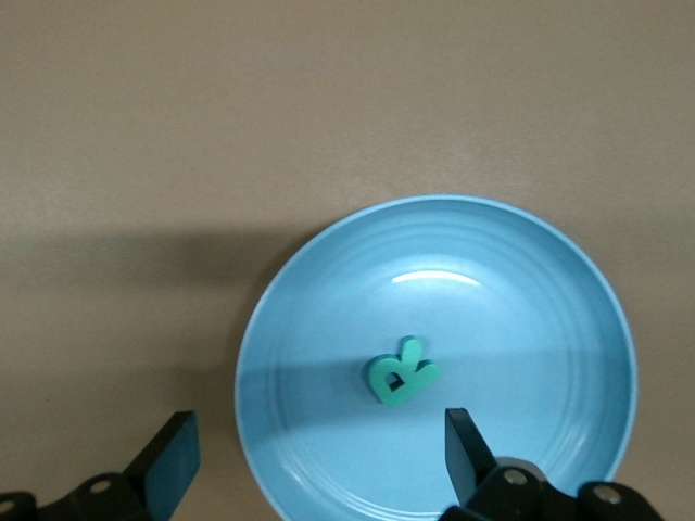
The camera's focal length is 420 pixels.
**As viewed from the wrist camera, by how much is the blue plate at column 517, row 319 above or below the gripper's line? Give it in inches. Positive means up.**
+0.9

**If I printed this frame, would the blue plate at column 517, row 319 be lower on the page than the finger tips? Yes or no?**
no

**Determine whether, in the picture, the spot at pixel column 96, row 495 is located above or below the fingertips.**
below

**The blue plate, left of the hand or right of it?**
right

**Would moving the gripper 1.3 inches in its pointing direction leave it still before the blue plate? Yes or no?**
yes

